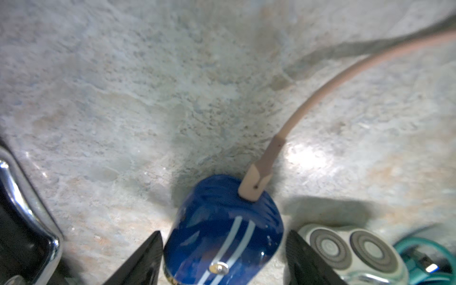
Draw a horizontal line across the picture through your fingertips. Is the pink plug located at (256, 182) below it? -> no
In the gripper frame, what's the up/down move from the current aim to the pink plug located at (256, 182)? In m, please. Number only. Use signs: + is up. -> 0.034
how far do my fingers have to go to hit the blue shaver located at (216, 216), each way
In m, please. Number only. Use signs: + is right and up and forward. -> (-0.004, 0.026, -0.010)
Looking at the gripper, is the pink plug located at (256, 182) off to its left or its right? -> right
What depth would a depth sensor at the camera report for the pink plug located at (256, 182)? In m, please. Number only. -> 0.084
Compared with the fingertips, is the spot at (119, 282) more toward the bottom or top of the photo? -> bottom
